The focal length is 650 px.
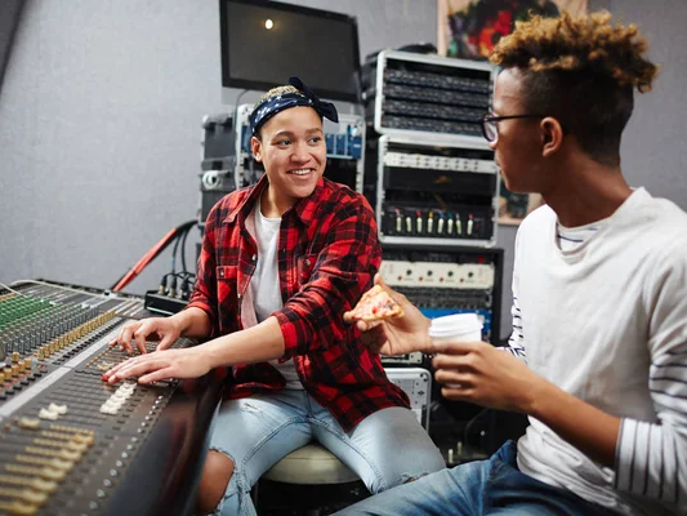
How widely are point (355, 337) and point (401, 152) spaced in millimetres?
1527

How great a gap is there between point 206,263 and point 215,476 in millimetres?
722

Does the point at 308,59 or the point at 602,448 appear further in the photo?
the point at 308,59

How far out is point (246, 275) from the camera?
1.91m

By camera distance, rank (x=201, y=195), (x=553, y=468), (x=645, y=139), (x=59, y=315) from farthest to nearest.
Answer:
1. (x=645, y=139)
2. (x=201, y=195)
3. (x=59, y=315)
4. (x=553, y=468)

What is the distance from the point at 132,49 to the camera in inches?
148

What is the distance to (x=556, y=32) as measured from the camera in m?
1.19

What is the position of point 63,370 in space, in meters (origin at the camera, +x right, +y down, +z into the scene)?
(-0.54, 0.22, 1.25)

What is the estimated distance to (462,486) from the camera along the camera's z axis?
4.50 ft

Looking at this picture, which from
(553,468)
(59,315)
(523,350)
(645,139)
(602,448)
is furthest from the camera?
(645,139)

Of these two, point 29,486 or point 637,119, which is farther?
point 637,119

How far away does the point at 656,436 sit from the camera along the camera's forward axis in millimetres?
1002

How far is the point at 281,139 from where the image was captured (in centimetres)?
191

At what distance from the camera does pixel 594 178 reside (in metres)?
1.21

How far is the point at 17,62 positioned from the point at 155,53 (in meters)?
0.74

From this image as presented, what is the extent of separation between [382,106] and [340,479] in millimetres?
1979

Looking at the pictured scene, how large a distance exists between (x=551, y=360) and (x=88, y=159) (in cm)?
322

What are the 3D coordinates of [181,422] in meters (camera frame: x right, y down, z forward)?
(-0.27, 0.27, 1.08)

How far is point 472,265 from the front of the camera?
3243 millimetres

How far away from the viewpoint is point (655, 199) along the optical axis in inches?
46.1

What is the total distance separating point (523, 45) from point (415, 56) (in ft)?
6.72

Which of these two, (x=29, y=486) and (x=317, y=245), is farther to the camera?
(x=317, y=245)

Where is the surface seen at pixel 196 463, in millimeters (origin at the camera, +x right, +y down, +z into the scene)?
(-226, 317, 1000)
